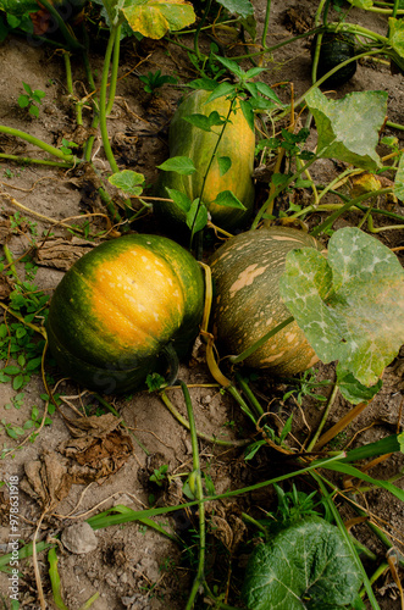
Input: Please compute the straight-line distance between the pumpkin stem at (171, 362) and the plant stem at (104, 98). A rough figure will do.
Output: 49 cm
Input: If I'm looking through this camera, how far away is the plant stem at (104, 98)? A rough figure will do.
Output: 100 cm
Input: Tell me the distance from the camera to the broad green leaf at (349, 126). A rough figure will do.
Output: 94 cm
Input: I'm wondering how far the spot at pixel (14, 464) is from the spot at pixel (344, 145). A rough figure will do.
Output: 72 cm
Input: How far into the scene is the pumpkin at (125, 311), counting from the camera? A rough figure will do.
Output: 84 cm
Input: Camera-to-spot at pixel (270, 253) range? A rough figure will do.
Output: 98 cm
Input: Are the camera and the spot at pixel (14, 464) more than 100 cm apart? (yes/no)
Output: no
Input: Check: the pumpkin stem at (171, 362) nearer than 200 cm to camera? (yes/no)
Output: yes
